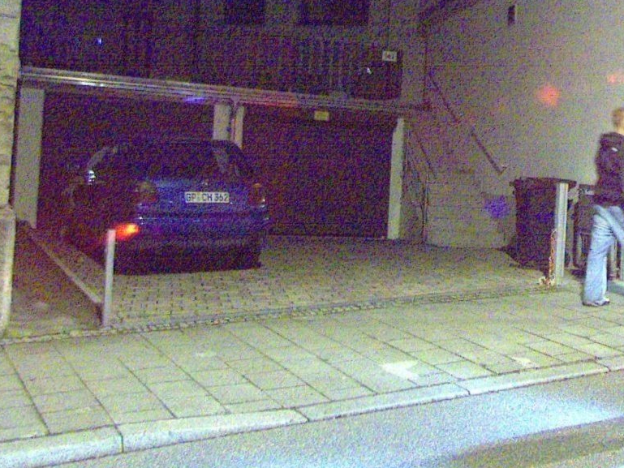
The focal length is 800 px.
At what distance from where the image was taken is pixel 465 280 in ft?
26.2

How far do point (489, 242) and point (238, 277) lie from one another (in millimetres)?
4838

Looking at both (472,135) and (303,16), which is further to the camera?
(303,16)

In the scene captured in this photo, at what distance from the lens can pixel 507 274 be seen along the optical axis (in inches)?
332

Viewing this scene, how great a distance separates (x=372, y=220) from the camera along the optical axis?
13.7 metres

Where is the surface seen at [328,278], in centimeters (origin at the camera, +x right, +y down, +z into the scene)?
(18, 42, 812)

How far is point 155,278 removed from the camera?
799 centimetres

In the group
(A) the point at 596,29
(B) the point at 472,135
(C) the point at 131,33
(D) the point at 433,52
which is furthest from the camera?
(D) the point at 433,52

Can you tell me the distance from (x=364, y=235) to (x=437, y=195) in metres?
1.41

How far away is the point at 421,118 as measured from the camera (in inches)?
618

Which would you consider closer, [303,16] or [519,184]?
[519,184]

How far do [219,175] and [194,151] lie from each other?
0.36 metres

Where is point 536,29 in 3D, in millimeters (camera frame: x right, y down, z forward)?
(3225, -2806, 11027)

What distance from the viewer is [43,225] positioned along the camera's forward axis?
1196 cm

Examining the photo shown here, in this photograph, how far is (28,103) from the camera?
1203 cm

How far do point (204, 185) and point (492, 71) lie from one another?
20.6 feet

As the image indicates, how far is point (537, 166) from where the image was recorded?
36.0 feet

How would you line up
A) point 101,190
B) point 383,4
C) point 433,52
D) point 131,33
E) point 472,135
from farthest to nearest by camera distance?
point 383,4, point 433,52, point 472,135, point 131,33, point 101,190

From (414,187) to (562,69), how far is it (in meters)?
3.37

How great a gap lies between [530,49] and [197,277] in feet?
19.9

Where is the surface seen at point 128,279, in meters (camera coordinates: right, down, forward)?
(-1.75, 0.40, 7.95)

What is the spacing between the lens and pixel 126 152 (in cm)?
803

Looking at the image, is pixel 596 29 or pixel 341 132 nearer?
pixel 596 29
